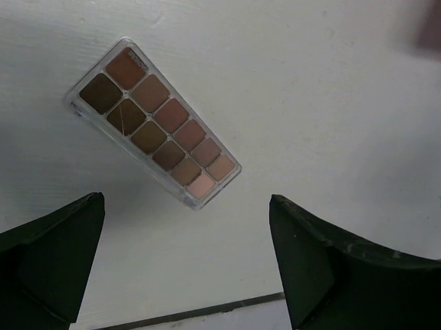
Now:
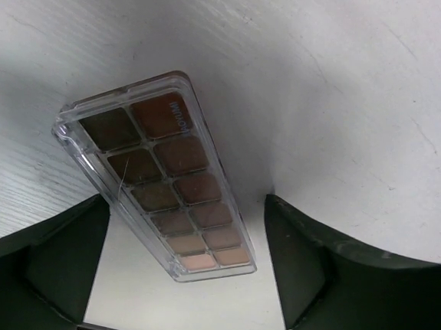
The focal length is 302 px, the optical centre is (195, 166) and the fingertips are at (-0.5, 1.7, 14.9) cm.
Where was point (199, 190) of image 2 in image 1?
[172, 116]
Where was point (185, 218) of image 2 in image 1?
[175, 147]
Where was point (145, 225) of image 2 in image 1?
[152, 167]
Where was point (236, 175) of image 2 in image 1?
[190, 95]
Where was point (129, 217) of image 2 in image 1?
[140, 162]
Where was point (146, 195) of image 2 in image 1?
[142, 138]
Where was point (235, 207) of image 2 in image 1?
[202, 120]
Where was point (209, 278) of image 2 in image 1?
[214, 195]
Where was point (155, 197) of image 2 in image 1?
[148, 137]
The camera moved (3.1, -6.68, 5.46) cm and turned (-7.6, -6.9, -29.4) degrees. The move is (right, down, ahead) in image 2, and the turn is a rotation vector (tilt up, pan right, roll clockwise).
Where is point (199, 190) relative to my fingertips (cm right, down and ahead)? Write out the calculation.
Match in image 1: (172, 116)
Lens distortion: small
With the camera's turn undone = (172, 116) rotated by (7.6, 6.9, 29.4) degrees = (246, 79)
Parallax in y = 79 - 190 = -111 px
Pixels from centre = 79 - 166 = -87 px
Depth = (focal length * move down - pixels from centre * move ahead) / parallax = (302 * (-6.68) - (-87) * 5.46) / (-111) = (-2017.36 - (-475.02)) / (-111) = -1542.34 / (-111) = 13.9 cm
Right of the camera = (x - centre x) * depth / focal length = (199 - 195) * 13.9 / 302 = 0.2 cm
Down from the camera = (y - centre y) * depth / focal length = (190 - 166) * 13.9 / 302 = 1.1 cm
From the fingertips = (right, down, depth) - fingertips = (0.2, 1.1, 13.9) - (-0.5, 1.7, 14.9) = (0.7, -0.6, -1.0) cm
Is that point where the fingertips would close? maybe
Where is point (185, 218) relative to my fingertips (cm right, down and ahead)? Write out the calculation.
Match in image 1: (175, 147)
Lens distortion: small
With the camera's turn undone = (175, 147) rotated by (7.6, 6.9, 29.4) degrees = (232, 110)
Parallax in y = 110 - 218 = -108 px
Pixels from centre = 110 - 166 = -56 px
Depth = (focal length * move down - pixels from centre * move ahead) / parallax = (302 * (-6.68) - (-56) * 5.46) / (-108) = (-2017.36 - (-305.76)) / (-108) = -1711.6 / (-108) = 15.8 cm
Right of the camera = (x - centre x) * depth / focal length = (185 - 195) * 15.8 / 302 = -0.5 cm
Down from the camera = (y - centre y) * depth / focal length = (218 - 166) * 15.8 / 302 = 2.7 cm
From the fingertips = (right, down, depth) - fingertips = (-0.5, 2.7, 15.8) - (-0.5, 1.7, 14.9) = (0.0, 1.0, 0.9) cm
Is that point where the fingertips would close? maybe
